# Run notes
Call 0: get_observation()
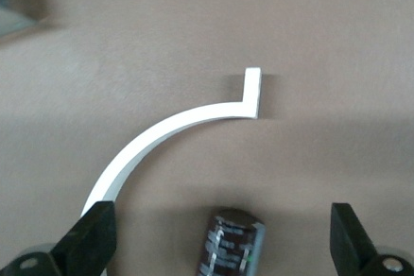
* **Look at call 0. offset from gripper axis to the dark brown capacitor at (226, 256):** Right by 0 centimetres and down by 2 centimetres
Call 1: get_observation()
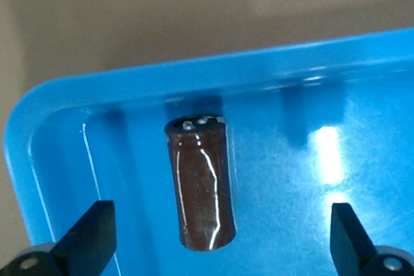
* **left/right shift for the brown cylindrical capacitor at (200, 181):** Left by 1 centimetre
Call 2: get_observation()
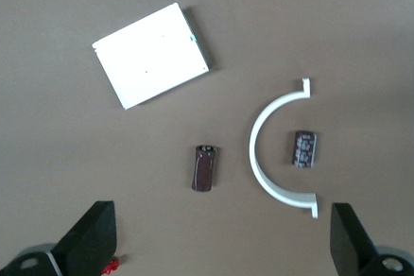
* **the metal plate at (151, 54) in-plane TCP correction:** Left by 12 centimetres and up by 7 centimetres
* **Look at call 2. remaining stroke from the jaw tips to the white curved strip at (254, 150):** 34 centimetres
